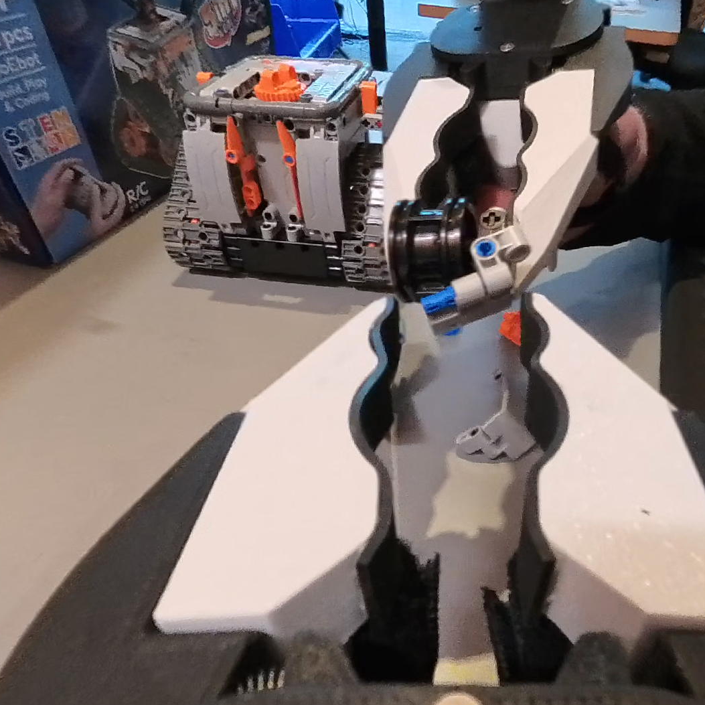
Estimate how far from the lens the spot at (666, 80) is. 156.8 centimetres
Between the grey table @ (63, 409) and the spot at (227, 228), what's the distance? 13.5 centimetres
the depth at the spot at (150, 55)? 43.9 centimetres
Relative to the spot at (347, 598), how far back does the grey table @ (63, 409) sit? 24.2 centimetres
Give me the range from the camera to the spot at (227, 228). 35.7 centimetres
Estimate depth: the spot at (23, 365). 34.4 centimetres
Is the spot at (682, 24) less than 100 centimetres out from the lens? no
